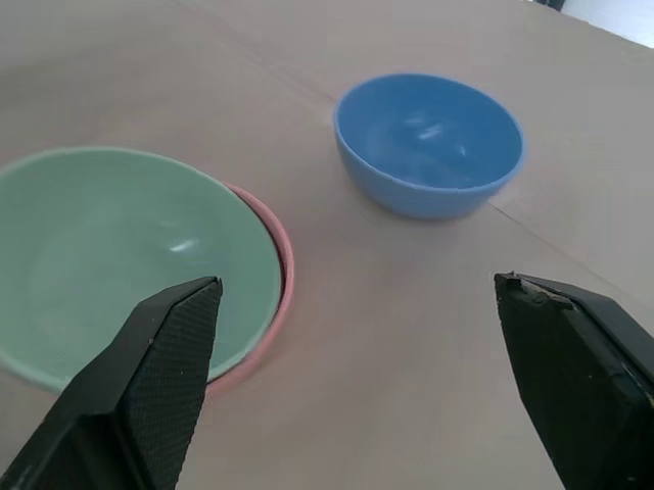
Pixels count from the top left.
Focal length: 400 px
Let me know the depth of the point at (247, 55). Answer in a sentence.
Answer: The depth of the point at (247, 55) is 0.417 m.
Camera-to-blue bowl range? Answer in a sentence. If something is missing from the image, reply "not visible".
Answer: Looking through the camera, the blue bowl is about 0.337 m away.
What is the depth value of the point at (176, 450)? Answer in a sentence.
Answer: The camera is separated from the point at (176, 450) by 0.072 m.
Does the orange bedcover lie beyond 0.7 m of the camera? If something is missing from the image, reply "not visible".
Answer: not visible
